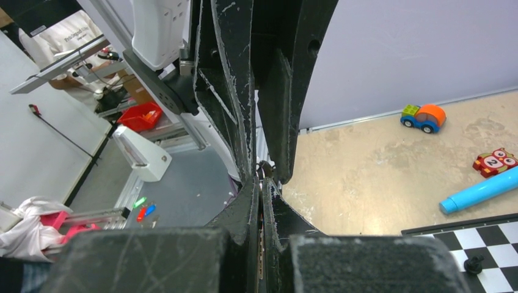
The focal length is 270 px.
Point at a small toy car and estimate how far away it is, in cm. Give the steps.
Location: (425, 117)
Edge pixels: (419, 128), (427, 104)
Size in the image = sqrt((427 - 419)^2 + (128 - 104)^2) = 25 px
Real size: about 6.1 cm
Distance = focal length * real size / size in the image = 270 * 6.1 / 25 = 65.9 cm
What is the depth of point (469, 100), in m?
0.693
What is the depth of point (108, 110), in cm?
151.5
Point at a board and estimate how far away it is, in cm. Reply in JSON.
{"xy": [482, 236], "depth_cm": 46.4}
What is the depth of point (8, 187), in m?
1.996
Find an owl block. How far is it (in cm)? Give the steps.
Location: (495, 162)
Edge pixels: (491, 152), (498, 173)
Size in the image = sqrt((498 - 491)^2 + (173 - 152)^2) = 22 px
Real size: about 4.8 cm
Distance = focal length * real size / size in the image = 270 * 4.8 / 22 = 58.9 cm
